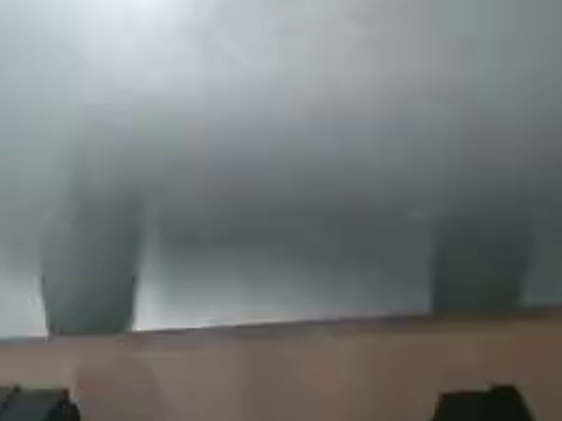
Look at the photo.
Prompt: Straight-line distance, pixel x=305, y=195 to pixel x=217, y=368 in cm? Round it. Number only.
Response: 4

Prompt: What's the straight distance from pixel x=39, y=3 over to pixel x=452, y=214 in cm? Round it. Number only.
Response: 10

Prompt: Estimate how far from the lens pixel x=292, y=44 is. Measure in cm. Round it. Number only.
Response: 18

